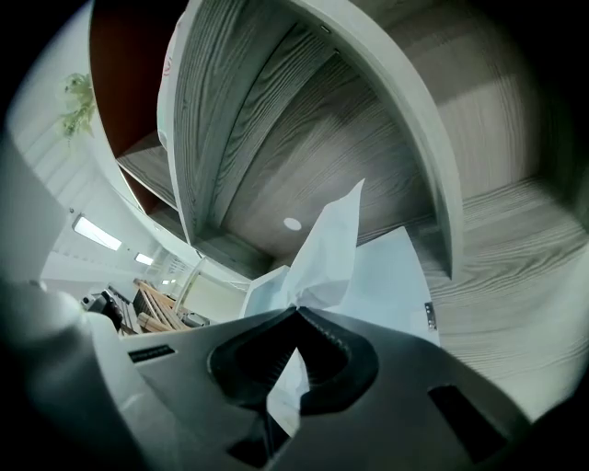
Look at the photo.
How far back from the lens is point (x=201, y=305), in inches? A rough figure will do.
Close to 34 in.
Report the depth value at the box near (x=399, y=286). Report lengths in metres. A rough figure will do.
I'd say 0.18 m.
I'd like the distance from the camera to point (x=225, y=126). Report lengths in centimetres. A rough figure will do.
16 cm.
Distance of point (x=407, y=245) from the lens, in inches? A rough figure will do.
Around 8 in.
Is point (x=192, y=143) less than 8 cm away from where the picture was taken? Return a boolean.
False
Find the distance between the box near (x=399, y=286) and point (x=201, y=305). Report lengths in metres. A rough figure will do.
Roughly 1.21 m.
